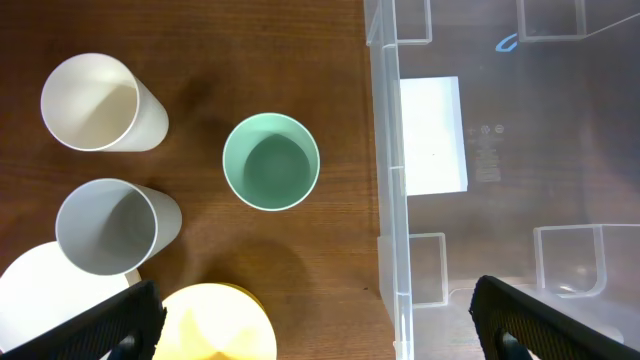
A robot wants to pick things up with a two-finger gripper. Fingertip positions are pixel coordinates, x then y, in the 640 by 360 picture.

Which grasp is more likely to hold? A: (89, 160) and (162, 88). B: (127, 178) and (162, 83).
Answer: A

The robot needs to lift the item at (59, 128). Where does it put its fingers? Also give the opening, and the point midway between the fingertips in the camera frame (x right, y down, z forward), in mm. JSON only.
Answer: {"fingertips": [[91, 158], [135, 64]], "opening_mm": 90, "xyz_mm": [-181, -61, 280]}

